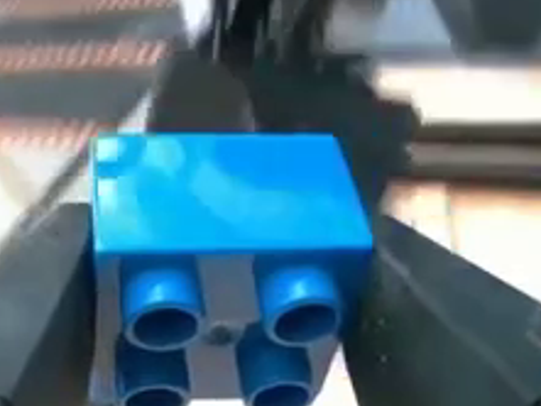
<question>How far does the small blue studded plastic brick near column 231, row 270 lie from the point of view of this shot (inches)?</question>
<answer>It's roughly 3.6 inches from the lens.</answer>
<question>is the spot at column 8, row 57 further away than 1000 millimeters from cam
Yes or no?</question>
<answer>Yes.</answer>
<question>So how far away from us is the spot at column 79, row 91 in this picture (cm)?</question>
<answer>It's roughly 273.2 centimeters from the lens.</answer>
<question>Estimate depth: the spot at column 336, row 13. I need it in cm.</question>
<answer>It's about 21.1 centimeters away.</answer>
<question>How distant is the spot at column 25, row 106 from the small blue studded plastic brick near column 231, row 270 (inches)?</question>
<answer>About 110.2 inches.</answer>
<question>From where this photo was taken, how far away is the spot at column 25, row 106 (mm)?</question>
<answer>The camera is 2730 millimeters from the spot at column 25, row 106.</answer>
